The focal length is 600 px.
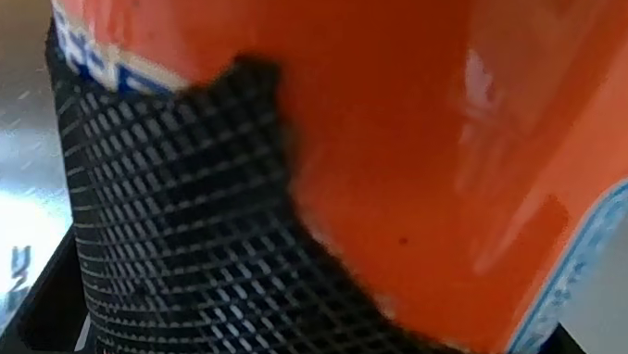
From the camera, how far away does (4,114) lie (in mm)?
364

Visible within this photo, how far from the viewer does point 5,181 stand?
0.372 metres

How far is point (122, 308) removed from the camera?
0.221 feet

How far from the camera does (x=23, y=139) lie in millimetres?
376

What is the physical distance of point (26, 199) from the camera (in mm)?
385
